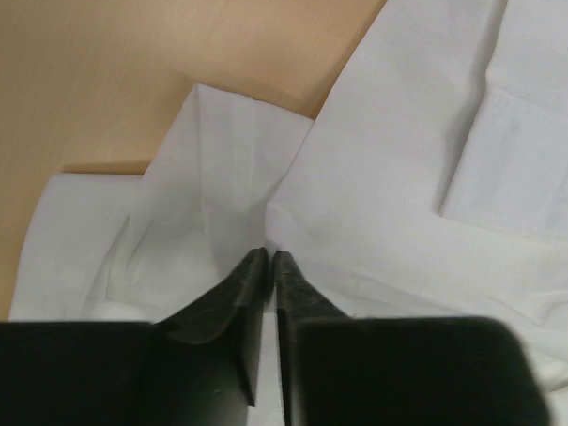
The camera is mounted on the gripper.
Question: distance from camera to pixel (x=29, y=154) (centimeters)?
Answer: 15.0 cm

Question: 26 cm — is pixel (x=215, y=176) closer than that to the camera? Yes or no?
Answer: yes

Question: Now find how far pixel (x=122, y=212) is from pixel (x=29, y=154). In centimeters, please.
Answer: 4.4 cm

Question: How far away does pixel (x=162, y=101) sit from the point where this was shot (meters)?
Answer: 0.149 m

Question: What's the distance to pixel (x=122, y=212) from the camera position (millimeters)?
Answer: 156 mm

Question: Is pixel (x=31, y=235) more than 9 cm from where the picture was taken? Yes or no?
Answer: yes

